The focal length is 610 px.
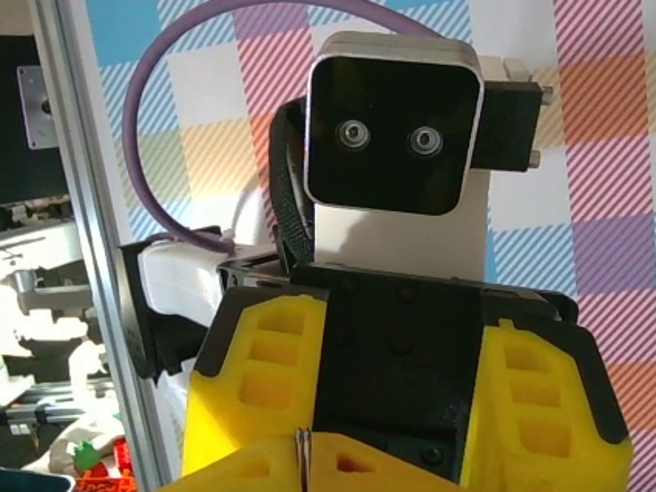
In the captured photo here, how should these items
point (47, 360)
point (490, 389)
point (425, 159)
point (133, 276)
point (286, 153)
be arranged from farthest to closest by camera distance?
1. point (47, 360)
2. point (133, 276)
3. point (286, 153)
4. point (425, 159)
5. point (490, 389)

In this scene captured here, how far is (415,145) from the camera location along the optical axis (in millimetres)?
162

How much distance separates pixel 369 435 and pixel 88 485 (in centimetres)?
86.6

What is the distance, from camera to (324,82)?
158mm

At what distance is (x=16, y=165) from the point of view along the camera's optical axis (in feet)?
2.712

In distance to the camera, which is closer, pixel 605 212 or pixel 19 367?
pixel 605 212

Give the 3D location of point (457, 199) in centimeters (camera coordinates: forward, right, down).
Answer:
(16.9, 3.6, -1.3)

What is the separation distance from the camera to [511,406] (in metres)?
0.125

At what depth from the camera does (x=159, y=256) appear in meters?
0.464

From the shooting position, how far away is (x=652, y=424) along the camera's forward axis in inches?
29.17

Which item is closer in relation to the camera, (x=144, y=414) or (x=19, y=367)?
(x=144, y=414)

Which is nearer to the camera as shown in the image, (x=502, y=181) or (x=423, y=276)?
(x=423, y=276)

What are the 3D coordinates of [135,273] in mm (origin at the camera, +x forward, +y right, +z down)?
(493, -159, 23)

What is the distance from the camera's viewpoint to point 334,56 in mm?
154

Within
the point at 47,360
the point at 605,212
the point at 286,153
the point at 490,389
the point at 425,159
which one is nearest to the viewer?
the point at 490,389

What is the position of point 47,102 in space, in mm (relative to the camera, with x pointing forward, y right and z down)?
(844, -402, -206)

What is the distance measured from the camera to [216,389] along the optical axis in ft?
0.400

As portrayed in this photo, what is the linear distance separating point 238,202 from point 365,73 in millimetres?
598

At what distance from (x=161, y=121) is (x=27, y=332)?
680 mm

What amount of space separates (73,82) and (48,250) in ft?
1.168

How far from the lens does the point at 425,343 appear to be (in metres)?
0.169

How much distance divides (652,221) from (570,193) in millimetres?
94

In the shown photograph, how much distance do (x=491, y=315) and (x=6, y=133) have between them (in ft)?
2.744
